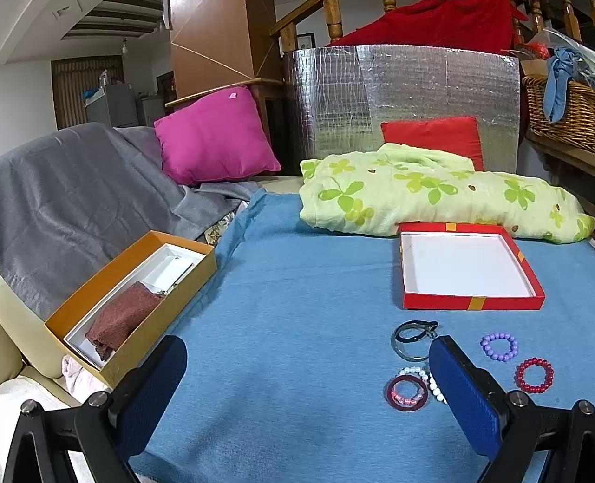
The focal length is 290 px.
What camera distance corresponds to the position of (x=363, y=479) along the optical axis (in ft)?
0.707

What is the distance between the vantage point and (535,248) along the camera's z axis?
506 mm

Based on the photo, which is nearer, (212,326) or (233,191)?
(212,326)

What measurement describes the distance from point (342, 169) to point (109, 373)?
26.62 inches

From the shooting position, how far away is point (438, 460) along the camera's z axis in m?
0.213

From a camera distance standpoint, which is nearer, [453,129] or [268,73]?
[453,129]

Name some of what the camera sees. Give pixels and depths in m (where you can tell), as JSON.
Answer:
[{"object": "grey-covered sofa", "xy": [65, 198], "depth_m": 0.525}, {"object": "red bead bracelet", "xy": [534, 375]}, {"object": "brown cloth", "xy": [129, 304], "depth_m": 0.456}, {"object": "box", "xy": [464, 265], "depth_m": 0.492}]

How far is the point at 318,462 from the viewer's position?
0.243 metres

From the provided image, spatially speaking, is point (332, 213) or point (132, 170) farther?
point (132, 170)

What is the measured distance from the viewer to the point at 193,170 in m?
0.843

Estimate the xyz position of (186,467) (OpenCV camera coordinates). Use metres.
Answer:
(-0.137, 0.268, 0.242)

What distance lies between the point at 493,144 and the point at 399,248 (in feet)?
2.712

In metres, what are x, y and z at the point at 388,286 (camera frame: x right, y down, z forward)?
(0.162, 0.080, 0.488)

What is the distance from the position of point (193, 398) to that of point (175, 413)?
0.120ft

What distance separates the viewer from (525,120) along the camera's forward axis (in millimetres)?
832

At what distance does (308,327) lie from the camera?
0.426 meters

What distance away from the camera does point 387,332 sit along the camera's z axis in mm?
391

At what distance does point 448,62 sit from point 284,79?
71.1cm
